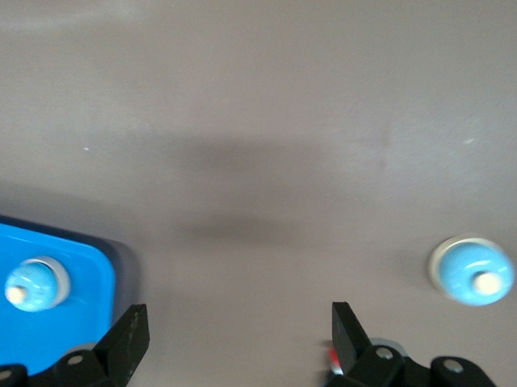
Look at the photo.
For pointing at the blue tray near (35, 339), the required shift in the wrist image is down.
The off-center distance of the blue tray from the gripper centerline is 28 cm left.
In the gripper's forward direction, the gap from the tips to the blue tray measures 23 cm.
